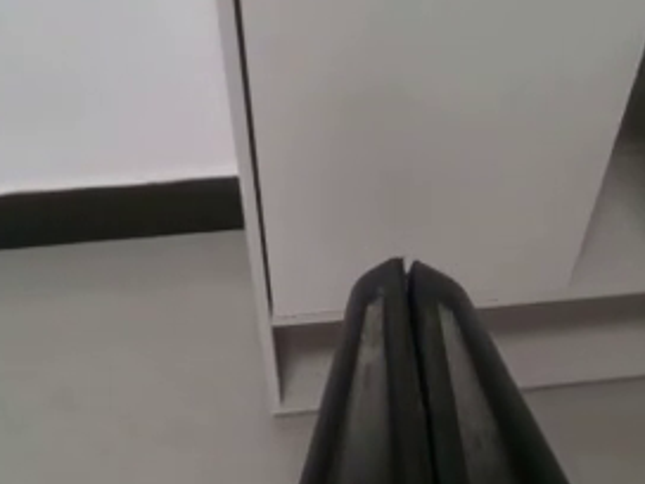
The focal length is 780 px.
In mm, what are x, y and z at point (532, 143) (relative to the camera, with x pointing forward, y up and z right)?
(511, 64, 136)

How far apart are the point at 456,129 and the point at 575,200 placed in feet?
0.389

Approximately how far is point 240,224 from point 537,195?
379mm

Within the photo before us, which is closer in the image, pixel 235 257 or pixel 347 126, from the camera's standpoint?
pixel 347 126

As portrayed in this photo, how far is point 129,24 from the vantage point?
0.702 meters

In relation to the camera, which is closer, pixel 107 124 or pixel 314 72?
pixel 314 72

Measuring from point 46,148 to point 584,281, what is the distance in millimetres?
518

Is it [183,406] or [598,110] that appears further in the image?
[183,406]

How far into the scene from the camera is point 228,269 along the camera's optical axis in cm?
80.4

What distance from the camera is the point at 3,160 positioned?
775 mm

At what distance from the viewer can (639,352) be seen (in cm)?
73.4

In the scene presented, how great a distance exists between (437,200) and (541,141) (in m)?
0.078

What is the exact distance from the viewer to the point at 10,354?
0.745 meters

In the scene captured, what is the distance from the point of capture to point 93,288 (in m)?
0.793

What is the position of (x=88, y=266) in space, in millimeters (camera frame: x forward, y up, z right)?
(809, -27, -242)

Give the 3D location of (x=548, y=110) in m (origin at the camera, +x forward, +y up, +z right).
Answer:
(0.495, 0.082, 0.142)

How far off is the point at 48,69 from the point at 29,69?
1.6 centimetres

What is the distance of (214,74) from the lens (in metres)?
0.736

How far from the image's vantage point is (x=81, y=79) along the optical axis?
731mm

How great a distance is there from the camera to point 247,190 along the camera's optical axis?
1.647ft

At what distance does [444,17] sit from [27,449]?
511mm
